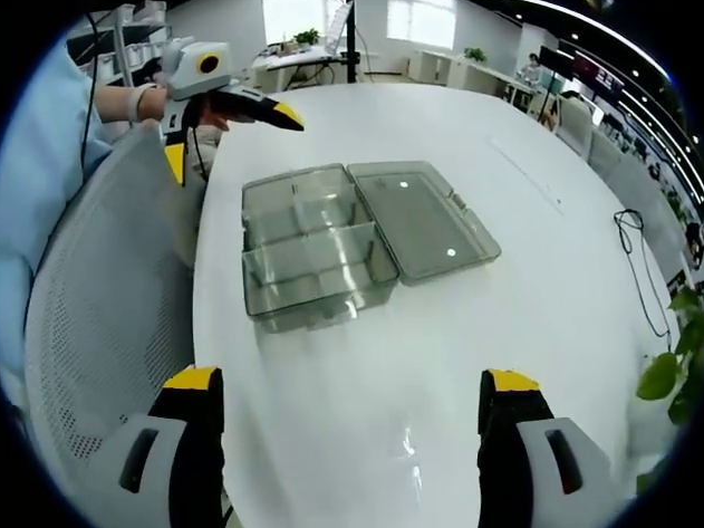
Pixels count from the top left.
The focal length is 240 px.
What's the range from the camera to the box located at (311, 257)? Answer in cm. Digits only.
20.5
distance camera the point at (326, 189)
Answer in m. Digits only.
0.270
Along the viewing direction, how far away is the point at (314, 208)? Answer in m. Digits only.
0.271
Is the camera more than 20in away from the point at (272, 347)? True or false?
false
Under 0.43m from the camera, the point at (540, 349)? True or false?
true
